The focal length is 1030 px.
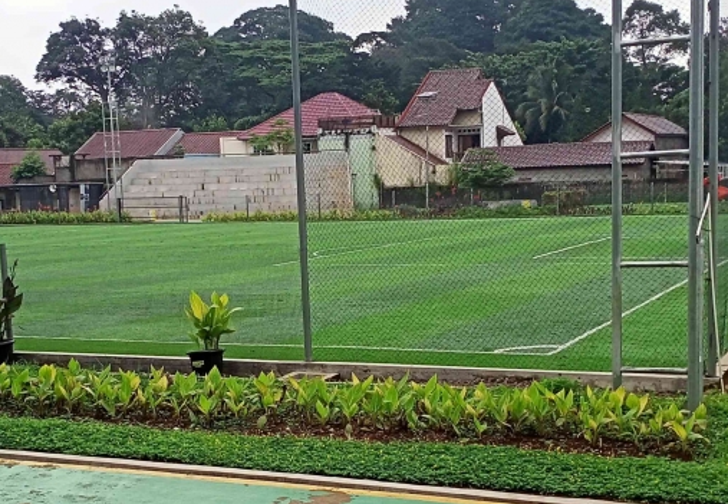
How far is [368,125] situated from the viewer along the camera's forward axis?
338 inches

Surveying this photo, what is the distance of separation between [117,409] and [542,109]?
3.93m

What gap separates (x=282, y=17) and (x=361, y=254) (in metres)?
2.87

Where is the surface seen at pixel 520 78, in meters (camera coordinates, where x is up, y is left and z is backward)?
(1.35, -1.21, -8.09)

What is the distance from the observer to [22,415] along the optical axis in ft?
24.5

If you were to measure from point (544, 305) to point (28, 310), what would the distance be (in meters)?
6.56

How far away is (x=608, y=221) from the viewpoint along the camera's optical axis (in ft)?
30.1

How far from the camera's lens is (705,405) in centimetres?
674

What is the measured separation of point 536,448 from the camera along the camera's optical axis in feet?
19.9

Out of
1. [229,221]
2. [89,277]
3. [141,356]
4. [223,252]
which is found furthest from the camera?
[229,221]

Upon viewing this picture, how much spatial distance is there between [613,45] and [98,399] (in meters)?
4.27

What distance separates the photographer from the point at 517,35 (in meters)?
7.98

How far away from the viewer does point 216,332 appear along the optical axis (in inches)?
320

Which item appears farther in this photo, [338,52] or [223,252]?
[223,252]

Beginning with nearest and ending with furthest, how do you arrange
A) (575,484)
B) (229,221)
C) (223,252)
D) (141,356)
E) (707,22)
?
1. (575,484)
2. (707,22)
3. (141,356)
4. (223,252)
5. (229,221)

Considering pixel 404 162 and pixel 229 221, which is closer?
pixel 404 162

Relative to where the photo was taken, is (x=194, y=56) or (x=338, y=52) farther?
(x=194, y=56)

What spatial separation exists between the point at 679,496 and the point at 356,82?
4.59 m

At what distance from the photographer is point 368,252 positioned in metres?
10.2

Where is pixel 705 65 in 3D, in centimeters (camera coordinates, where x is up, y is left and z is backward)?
(128, -233, -720)

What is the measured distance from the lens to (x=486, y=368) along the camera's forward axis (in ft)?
26.6

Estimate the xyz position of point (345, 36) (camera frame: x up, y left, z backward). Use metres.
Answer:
(1.74, 0.15, -8.34)

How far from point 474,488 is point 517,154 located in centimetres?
389
